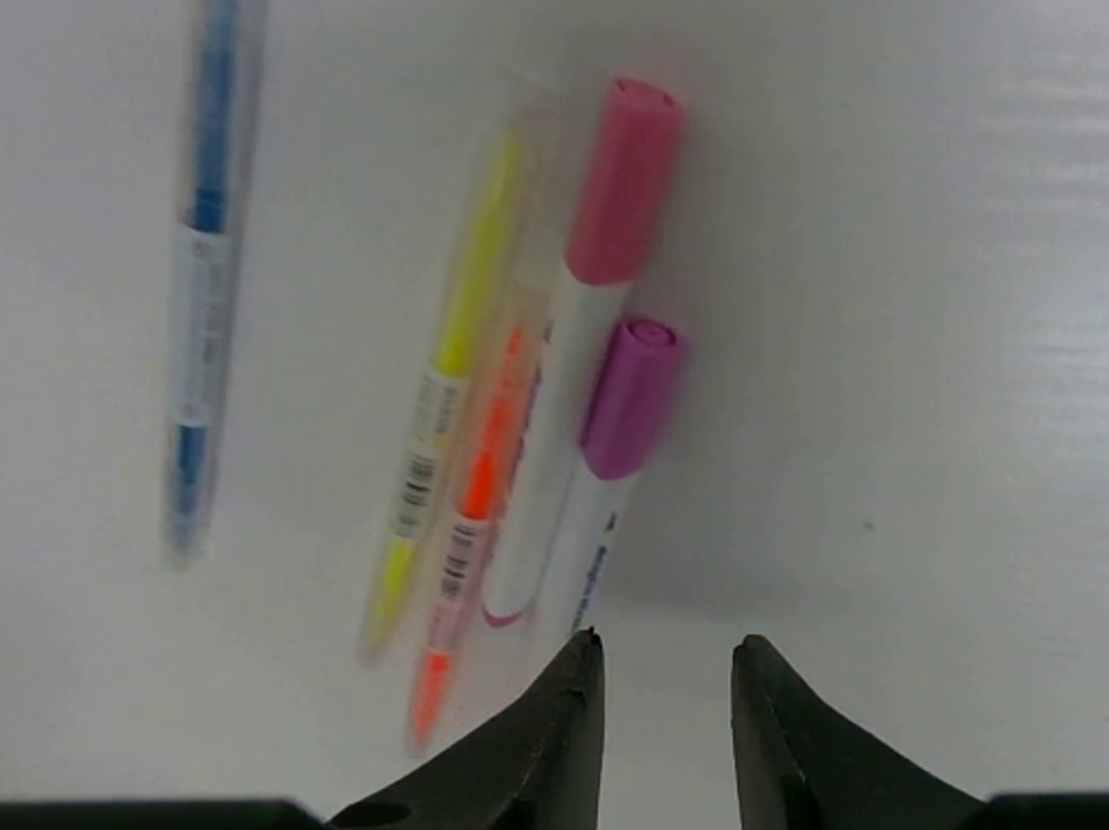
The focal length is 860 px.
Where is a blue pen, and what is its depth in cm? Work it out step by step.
Pixel: (201, 255)
Opposite edges: (174, 273), (237, 278)
Apparent span = √((237 − 174)² + (278 − 273)²) = 63 px
Real span ≈ 1.3 cm
Depth = focal length × real span ÷ apparent span = 860 × 1.3 ÷ 63 = 17.7 cm
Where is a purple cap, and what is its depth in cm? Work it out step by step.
Pixel: (629, 396)
Opposite edges: (594, 389), (666, 411)
Apparent span = √((666 − 594)² + (411 − 389)²) = 75 px
Real span ≈ 1.4 cm
Depth = focal length × real span ÷ apparent span = 860 × 1.4 ÷ 75 = 16.1 cm
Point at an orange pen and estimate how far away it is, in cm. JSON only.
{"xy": [468, 537], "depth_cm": 19.1}
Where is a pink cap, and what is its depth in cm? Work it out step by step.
Pixel: (620, 179)
Opposite edges: (600, 286), (652, 86)
Apparent span = √((652 − 600)² + (286 − 86)²) = 207 px
Real span ≈ 3.2 cm
Depth = focal length × real span ÷ apparent span = 860 × 3.2 ÷ 207 = 13.3 cm
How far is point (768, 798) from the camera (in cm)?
8.9
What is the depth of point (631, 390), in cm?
15.7
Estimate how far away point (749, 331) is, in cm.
15.1
